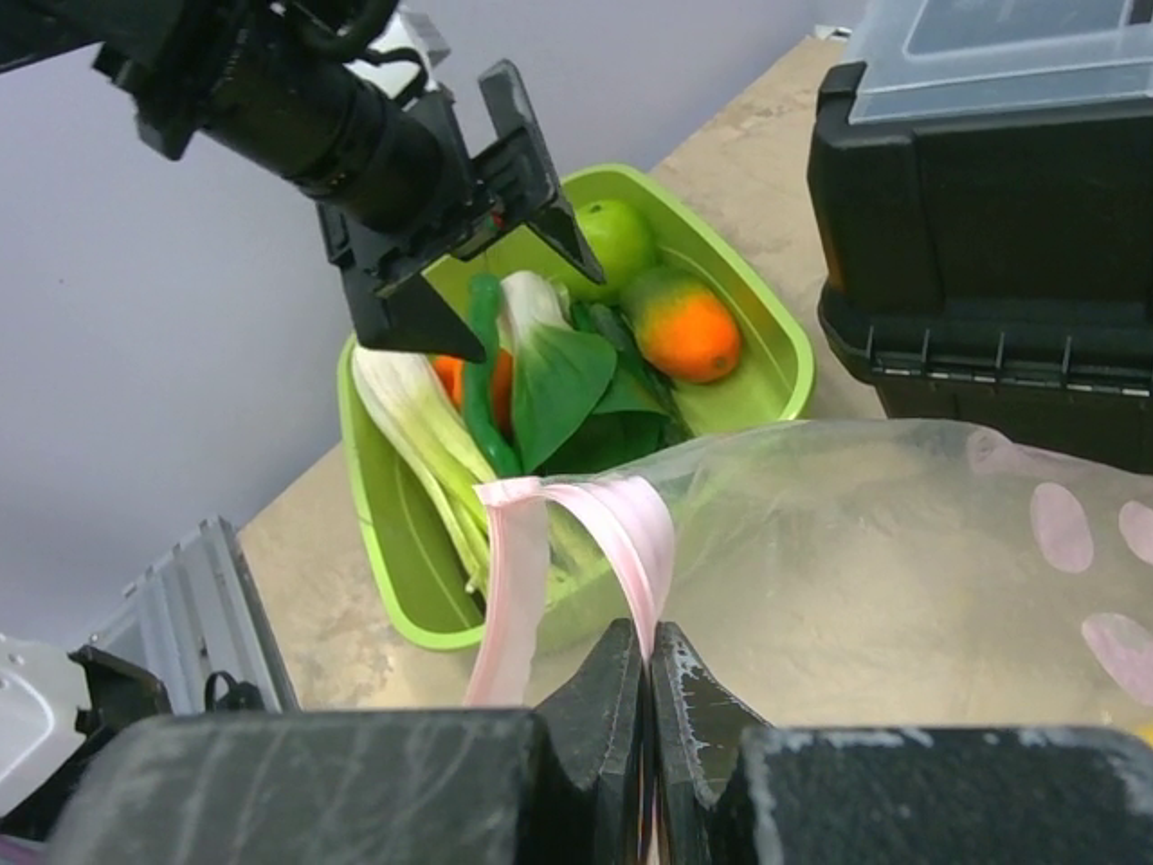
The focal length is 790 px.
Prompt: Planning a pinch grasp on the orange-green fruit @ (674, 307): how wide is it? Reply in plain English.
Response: Measured across, the orange-green fruit @ (674, 307) comes to 0.063 metres.

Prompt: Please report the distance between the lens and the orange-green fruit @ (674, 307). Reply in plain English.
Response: The orange-green fruit @ (674, 307) has a depth from the camera of 0.516 metres.

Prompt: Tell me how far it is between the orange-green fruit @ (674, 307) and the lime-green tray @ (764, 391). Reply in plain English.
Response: The real-world distance between the orange-green fruit @ (674, 307) and the lime-green tray @ (764, 391) is approximately 0.081 metres.

